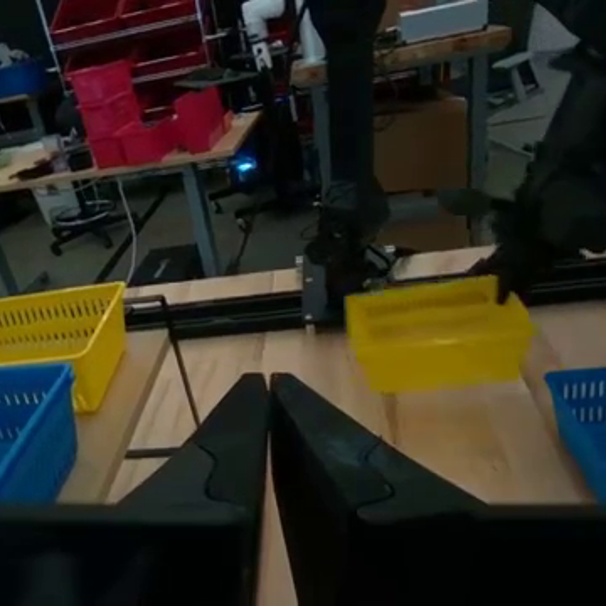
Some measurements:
<question>Which half of the photo would a careless crop have to discard to lose the yellow basket at (436, 339), right or left?</question>
<answer>Right.</answer>
<question>Should someone behind the camera, looking the same way, grab the yellow basket at (436, 339) with their left or right hand to avoid reaching across their body?</question>
<answer>Right.</answer>
